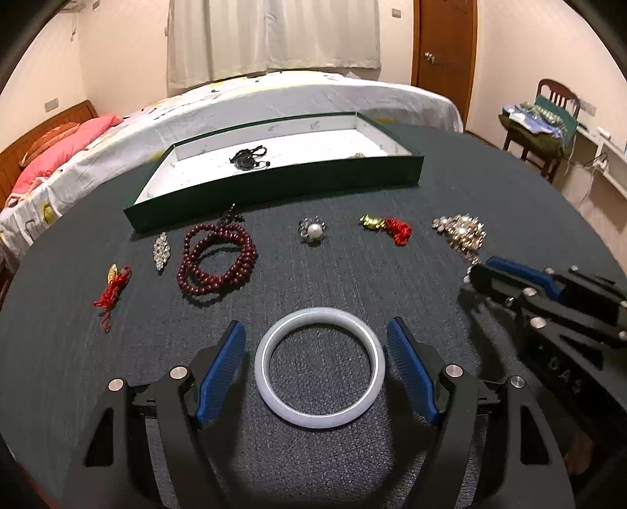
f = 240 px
Input: How far away does the spot at pixel (271, 316) sit from the point where this was shot?
Output: About 0.146 m.
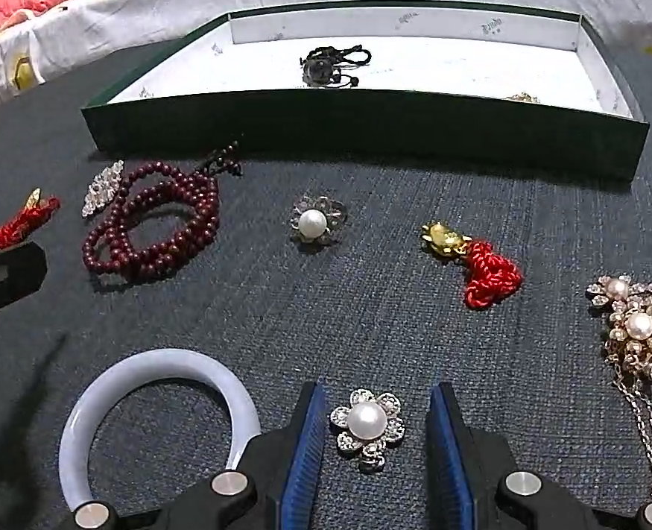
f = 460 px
Input: How far away does the spot at pixel (548, 529) sit from the point where this was shot?
Output: About 0.060 m.
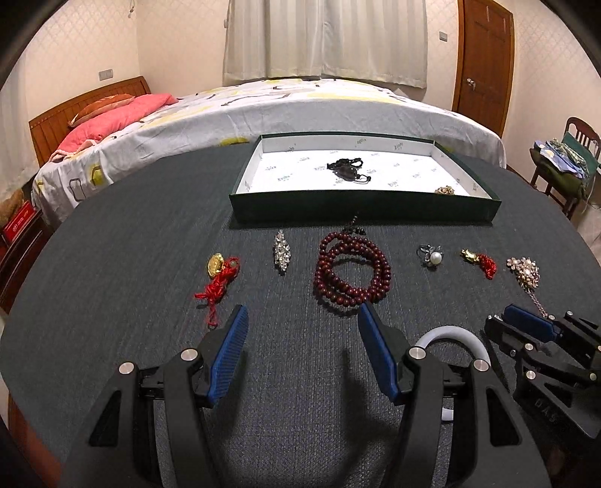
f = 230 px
Input: How far away does the spot at pixel (473, 364) sit from the point where this was shot?
Output: About 0.061 m.
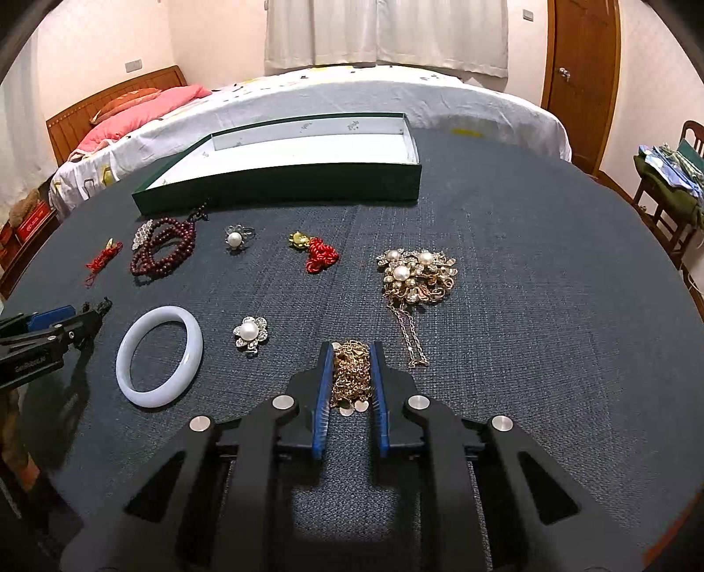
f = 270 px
Input: How far away does the spot at pixel (558, 292) sit from the point where this was shot?
Output: About 0.151 m.
